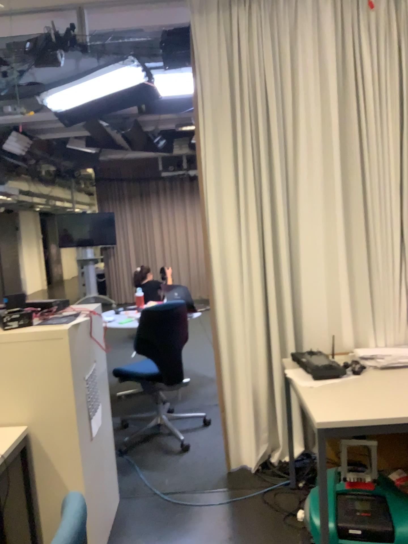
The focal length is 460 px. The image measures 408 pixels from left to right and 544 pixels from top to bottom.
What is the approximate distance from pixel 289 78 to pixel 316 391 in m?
1.68

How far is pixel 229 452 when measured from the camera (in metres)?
2.81

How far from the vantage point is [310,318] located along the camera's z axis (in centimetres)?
268

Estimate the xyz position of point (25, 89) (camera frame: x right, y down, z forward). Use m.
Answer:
(-1.09, -1.10, 2.78)

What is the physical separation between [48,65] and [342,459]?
2.73m

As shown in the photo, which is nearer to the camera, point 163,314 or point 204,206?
point 204,206

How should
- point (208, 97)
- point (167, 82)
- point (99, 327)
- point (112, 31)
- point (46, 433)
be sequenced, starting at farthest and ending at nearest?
point (167, 82), point (112, 31), point (208, 97), point (99, 327), point (46, 433)

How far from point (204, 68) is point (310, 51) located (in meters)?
0.59

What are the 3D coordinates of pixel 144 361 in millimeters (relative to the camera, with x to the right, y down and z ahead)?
(-425, 640, 3209)

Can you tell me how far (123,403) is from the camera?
3740 millimetres

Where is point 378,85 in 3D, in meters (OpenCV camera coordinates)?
(0.95, -1.02, 2.50)

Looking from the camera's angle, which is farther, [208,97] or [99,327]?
[208,97]

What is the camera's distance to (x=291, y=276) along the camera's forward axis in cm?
264

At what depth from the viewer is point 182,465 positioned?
2824mm

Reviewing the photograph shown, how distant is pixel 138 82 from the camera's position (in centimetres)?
449

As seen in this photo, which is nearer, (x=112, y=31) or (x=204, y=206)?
(x=204, y=206)

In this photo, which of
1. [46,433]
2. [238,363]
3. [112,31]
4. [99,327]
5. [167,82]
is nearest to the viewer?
[46,433]

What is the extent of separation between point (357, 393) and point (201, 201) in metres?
1.31

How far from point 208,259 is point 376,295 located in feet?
3.29

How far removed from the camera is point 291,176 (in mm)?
2605

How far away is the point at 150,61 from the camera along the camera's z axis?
2.74 meters

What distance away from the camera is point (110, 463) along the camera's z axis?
2.34m

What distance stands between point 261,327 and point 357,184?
0.98m
